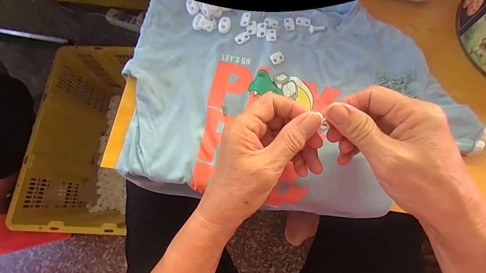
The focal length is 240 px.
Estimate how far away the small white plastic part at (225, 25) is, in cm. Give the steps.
Edge pixels: (224, 16), (224, 33)
Real size: about 2.2 cm
Size in the image = 33 - 16 = 17 px
Distance from the camera = focal length * real size / size in the image = 240 * 2.2 / 17 = 31.1 cm
